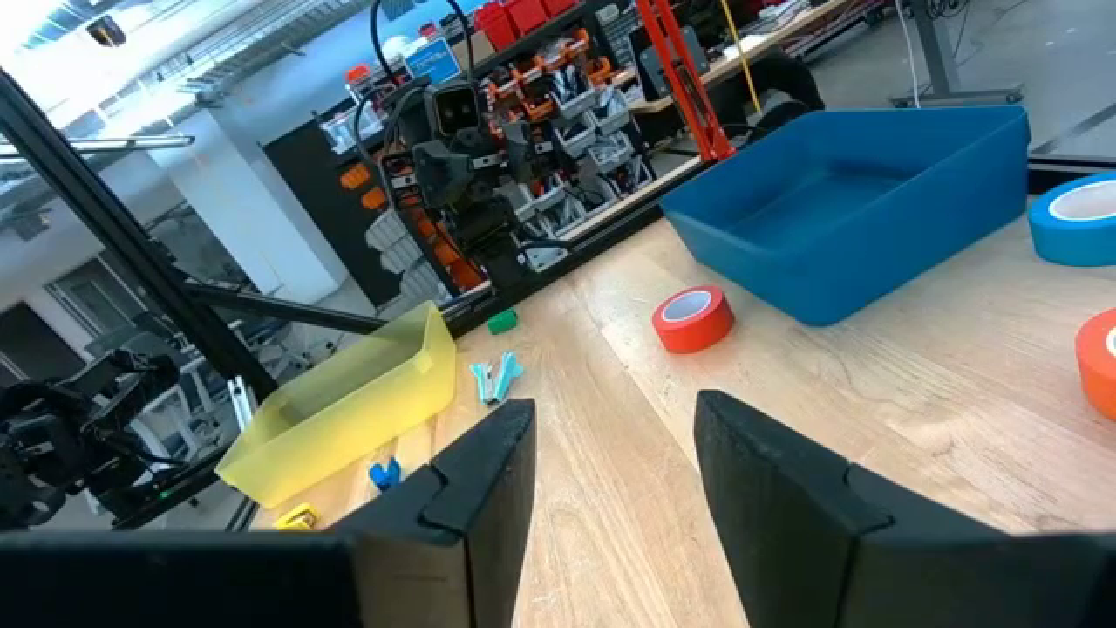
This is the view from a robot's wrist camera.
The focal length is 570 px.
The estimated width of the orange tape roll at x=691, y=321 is 57 mm.
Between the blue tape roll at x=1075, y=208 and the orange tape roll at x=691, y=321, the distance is 232 mm.
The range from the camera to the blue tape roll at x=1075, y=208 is 321 mm.
